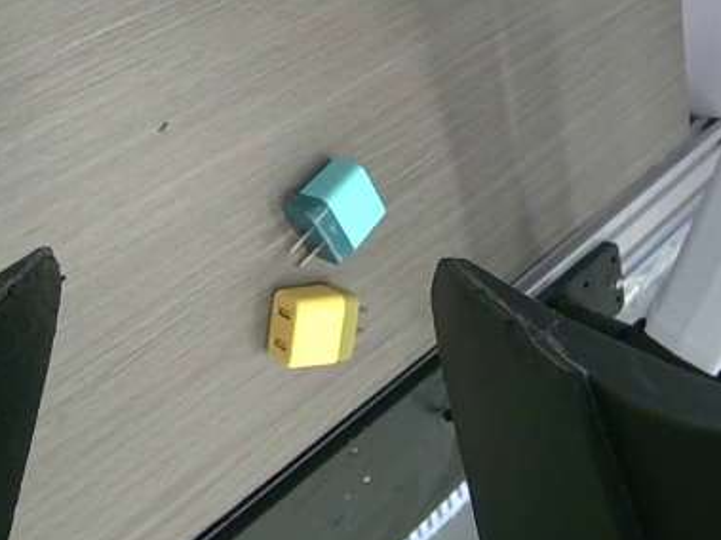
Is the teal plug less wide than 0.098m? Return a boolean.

true

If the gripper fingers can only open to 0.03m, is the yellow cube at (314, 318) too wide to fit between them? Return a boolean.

true

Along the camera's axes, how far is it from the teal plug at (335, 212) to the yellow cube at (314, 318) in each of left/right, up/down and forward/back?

0.011m left; 0.059m down; 0.007m forward

